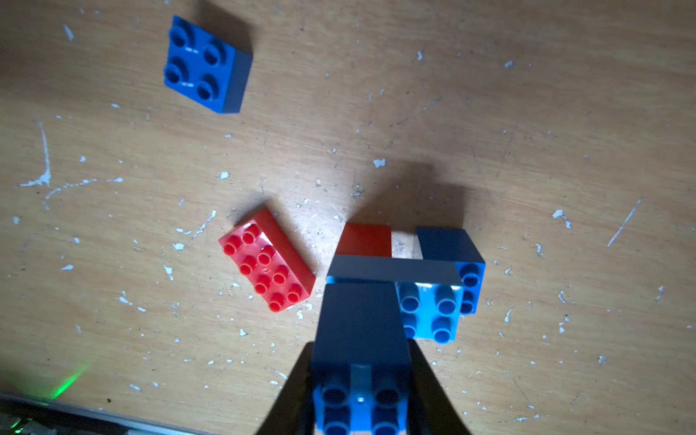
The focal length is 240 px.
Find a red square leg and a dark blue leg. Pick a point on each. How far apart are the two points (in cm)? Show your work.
Red square leg: at (365, 241), depth ≈ 14.7 cm
Dark blue leg: at (448, 245), depth ≈ 14.3 cm
Offset in the image plane ≈ 4.9 cm
Depth offset = 14.7 - 14.3 = 0.4 cm
Distance = √(offset in the image plane² + depth offset²) = √(4.9² + 0.4²) = 4.9 cm
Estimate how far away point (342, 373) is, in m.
0.07
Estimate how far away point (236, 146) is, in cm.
15.5
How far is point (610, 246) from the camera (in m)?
0.16
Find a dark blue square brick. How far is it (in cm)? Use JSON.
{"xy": [359, 323], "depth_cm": 8.3}
